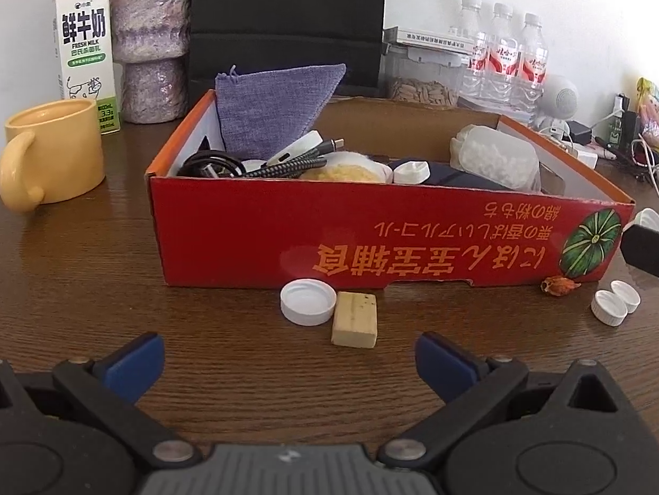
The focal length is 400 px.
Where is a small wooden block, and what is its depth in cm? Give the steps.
Location: (355, 315)
Endpoints: (333, 317), (376, 322)
Apparent size = sqrt((376 - 333)^2 + (322 - 317)^2) = 43 px
Real size: about 2.2 cm
Distance from the camera = focal length * real size / apparent size = 400 * 2.2 / 43 = 20.5 cm
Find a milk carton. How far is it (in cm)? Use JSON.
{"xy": [82, 4], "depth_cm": 38.4}
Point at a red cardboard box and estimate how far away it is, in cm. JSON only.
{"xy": [226, 231], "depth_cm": 20.5}
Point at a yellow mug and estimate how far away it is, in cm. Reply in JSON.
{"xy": [53, 160], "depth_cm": 29.4}
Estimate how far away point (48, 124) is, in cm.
27.7
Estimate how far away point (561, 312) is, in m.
0.21
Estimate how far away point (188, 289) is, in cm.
22.7
